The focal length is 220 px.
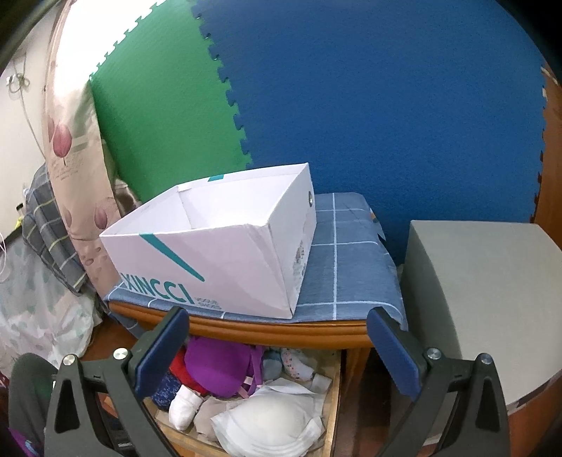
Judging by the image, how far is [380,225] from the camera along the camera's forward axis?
0.560 m

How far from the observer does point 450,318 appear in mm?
197

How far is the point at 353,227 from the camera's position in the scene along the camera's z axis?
1.186 ft

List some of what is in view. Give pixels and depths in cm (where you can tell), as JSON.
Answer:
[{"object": "open white XINCCI shoe box", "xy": [218, 260], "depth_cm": 19.6}, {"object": "drawer", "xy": [332, 404], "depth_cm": 24.8}, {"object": "blue checked cloth", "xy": [344, 274], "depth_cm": 26.6}, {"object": "grey box", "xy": [481, 299]}]

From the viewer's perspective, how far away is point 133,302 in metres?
0.281

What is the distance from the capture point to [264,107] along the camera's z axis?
1.557 ft

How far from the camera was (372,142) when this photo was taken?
447mm

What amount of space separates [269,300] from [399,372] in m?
0.155

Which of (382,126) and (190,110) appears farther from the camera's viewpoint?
(190,110)

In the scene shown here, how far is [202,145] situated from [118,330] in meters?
1.022

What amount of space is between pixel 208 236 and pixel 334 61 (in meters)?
0.481

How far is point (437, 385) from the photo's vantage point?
4.6 centimetres

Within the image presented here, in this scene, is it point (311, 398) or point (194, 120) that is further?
point (194, 120)

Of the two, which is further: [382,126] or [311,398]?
[382,126]

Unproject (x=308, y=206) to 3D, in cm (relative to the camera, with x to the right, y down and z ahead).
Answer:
(5.0, -5.8, 33.3)

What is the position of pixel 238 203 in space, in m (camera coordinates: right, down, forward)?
(-0.076, -0.077, 0.415)

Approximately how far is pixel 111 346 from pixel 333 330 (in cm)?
113.7

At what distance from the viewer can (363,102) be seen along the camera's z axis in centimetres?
39.7
